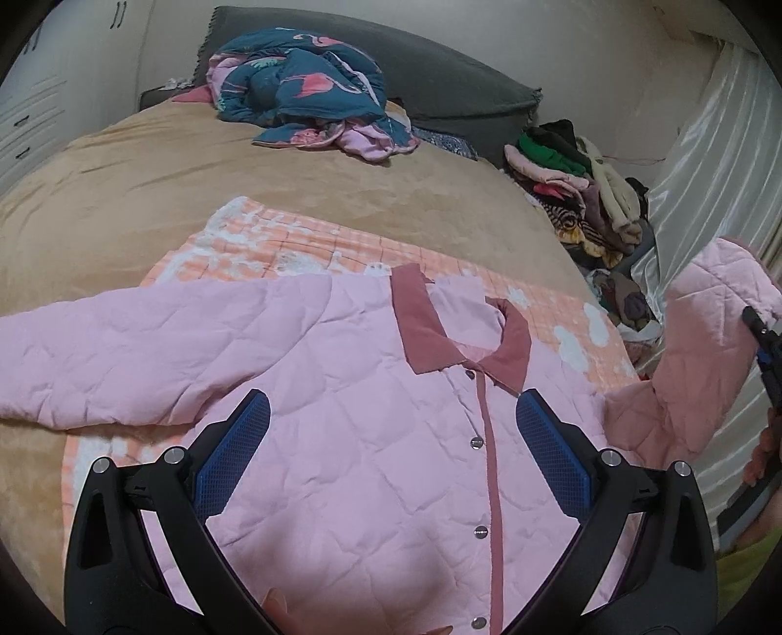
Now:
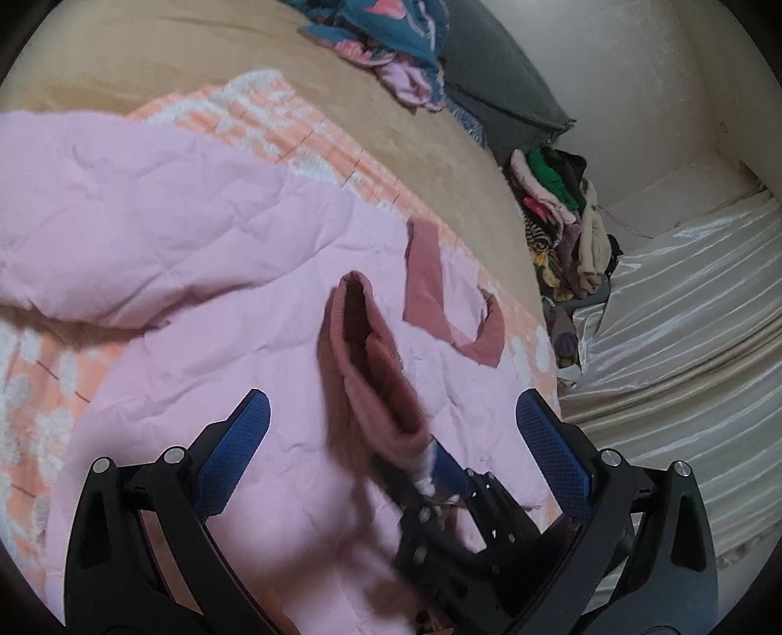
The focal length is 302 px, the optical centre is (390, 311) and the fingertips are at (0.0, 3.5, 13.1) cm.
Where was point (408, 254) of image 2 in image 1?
[393, 301]
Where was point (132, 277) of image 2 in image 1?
[170, 391]
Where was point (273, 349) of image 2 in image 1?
[282, 413]
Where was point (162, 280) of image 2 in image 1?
[191, 387]
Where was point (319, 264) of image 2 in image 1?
[310, 341]
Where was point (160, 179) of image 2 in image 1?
[172, 325]
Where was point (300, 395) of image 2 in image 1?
[309, 442]
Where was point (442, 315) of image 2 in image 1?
[446, 341]
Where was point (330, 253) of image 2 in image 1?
[317, 329]
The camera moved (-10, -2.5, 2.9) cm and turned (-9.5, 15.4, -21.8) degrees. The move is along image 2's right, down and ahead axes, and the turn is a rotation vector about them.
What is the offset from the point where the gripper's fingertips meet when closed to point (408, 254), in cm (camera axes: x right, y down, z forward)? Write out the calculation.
Match in image 1: (393, 301)
Lens distortion: small
With the camera's turn undone = (393, 301) rotated by (9.5, -15.4, 21.8) degrees = (325, 236)
Shift in x = 325 - 408 = -83 px
Pixels from centre = 325 - 390 = -65 px
Depth = (focal length * move right - pixels from centre * move ahead) / shift = (302 * (-10) - (-65) * 2.9) / (-83) = (-3020 - (-188.5)) / (-83) = -2831.5 / (-83) = 34.1 cm
Right of the camera = (x - centre x) * depth / focal length = (408 - 390) * 34.1 / 302 = 2.0 cm
Down from the camera = (y - centre y) * depth / focal length = (254 - 311) * 34.1 / 302 = -6.4 cm
Offset = (right, down, depth) - fingertips = (2.0, -6.4, 34.1) - (0.0, 3.5, 13.1) = (2.0, -9.9, 21.0) cm
Would the fingertips close on that exact spot? no
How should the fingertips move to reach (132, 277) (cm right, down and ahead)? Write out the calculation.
Match in image 1: (170, 391)
Lens distortion: too large to triangulate
Depth by eye: about 11.2 cm
Right of the camera: about -13.3 cm
Down from the camera: about -1.8 cm
Offset = (right, down, depth) - fingertips = (-13.3, -1.8, 11.2) - (0.0, 3.5, 13.1) = (-13.3, -5.3, -1.9) cm
Would the fingertips close on that exact spot? no
